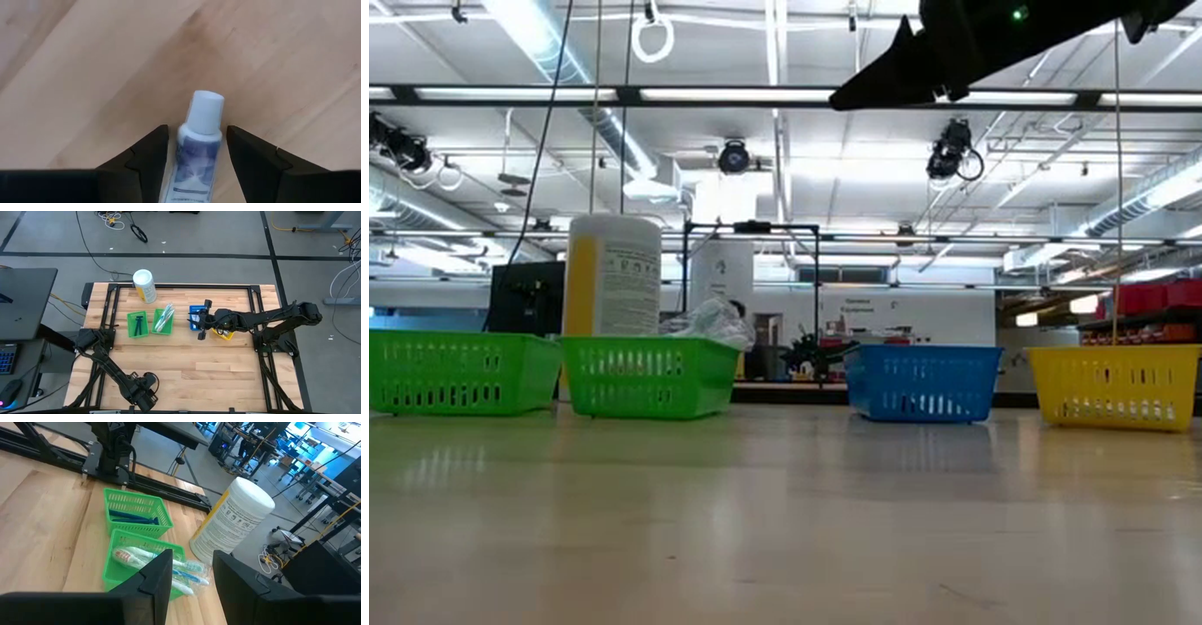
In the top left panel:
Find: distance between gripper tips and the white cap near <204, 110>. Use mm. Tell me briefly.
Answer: It's 17 mm.
